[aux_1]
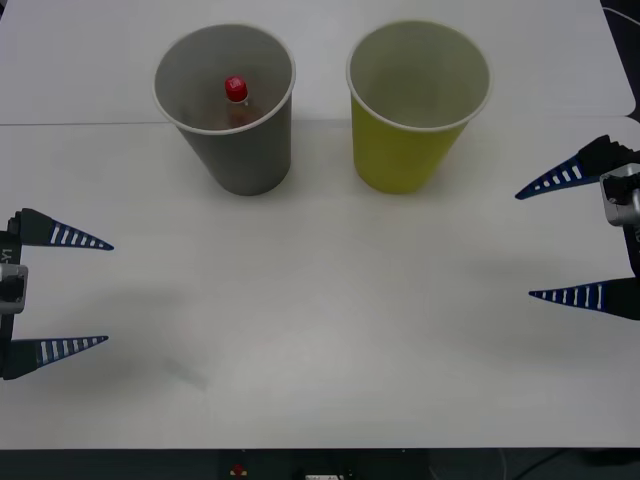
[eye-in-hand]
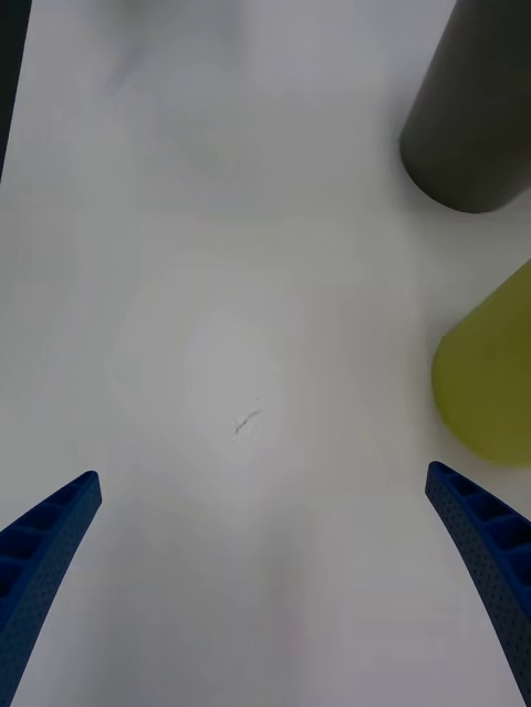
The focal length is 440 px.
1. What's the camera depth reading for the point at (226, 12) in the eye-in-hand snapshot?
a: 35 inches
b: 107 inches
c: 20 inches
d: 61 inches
c: 20 inches
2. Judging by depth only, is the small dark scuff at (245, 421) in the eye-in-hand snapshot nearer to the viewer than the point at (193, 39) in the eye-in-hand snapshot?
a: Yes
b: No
a: Yes
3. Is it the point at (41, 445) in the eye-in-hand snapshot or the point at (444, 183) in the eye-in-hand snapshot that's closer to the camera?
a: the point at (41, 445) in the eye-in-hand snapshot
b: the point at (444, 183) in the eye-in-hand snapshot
a: the point at (41, 445) in the eye-in-hand snapshot
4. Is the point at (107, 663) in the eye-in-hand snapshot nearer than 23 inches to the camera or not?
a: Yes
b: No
a: Yes
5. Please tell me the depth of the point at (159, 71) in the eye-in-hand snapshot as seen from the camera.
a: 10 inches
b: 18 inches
b: 18 inches
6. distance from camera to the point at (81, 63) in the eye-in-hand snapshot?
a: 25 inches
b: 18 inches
b: 18 inches
